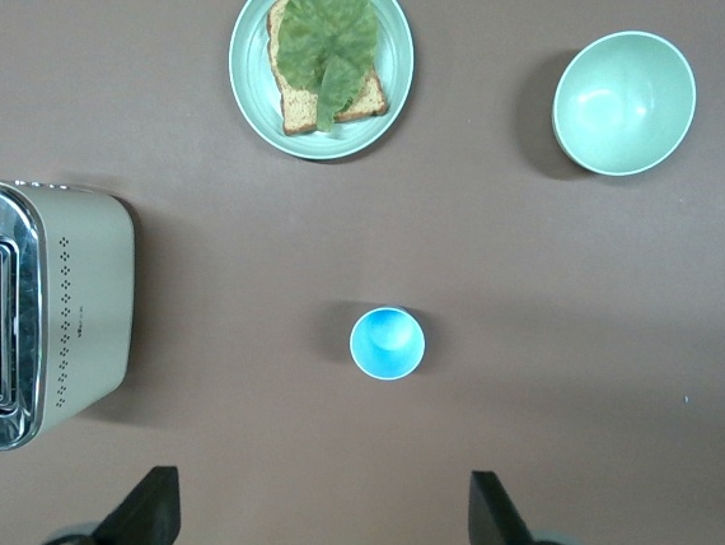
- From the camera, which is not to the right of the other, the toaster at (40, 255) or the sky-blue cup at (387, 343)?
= the toaster
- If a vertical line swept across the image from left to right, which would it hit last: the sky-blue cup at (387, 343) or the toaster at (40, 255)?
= the sky-blue cup
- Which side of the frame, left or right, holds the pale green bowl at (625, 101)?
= right
